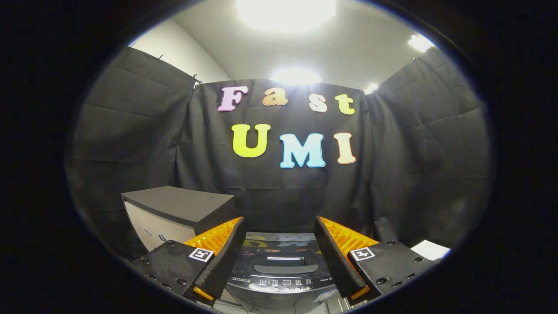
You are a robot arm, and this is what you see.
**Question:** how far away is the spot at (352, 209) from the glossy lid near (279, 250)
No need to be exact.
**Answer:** about 85cm

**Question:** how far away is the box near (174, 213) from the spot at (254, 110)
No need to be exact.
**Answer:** about 112cm

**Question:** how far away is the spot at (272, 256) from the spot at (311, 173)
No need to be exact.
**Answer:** about 76cm

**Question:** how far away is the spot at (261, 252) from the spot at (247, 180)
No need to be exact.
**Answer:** about 70cm

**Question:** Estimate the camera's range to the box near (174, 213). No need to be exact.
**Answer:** about 26cm

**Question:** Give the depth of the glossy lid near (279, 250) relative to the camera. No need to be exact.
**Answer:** about 46cm

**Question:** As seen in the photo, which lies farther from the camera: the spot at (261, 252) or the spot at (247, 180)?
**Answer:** the spot at (247, 180)

